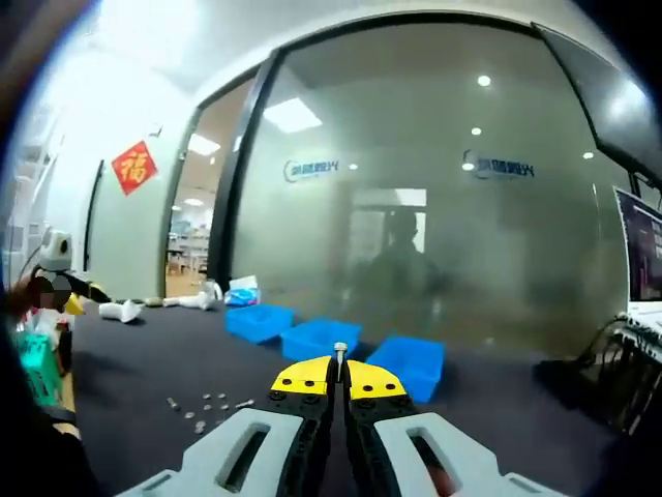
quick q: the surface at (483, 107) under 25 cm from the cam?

no

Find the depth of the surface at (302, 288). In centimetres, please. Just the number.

75.2

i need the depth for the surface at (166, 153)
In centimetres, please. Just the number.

121.4

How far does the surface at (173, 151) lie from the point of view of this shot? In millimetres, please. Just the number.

1270

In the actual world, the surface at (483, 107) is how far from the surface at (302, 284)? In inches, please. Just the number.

35.2

